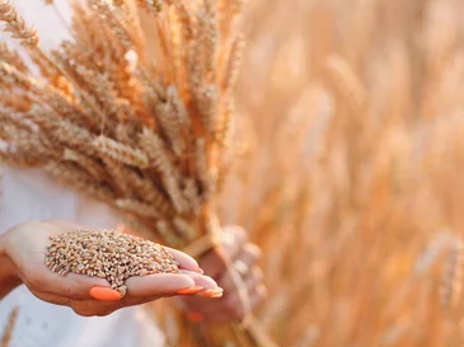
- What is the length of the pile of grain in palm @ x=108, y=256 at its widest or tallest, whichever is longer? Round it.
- 10 cm end to end.
